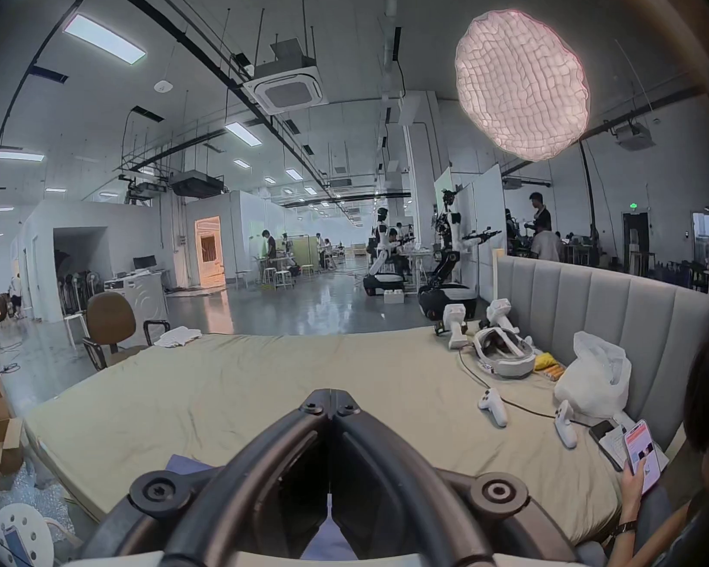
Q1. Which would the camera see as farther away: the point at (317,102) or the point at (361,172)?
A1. the point at (361,172)

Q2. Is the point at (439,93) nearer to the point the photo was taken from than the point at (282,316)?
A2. no

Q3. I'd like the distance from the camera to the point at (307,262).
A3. 7.17 m

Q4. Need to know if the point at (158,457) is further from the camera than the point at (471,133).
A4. no

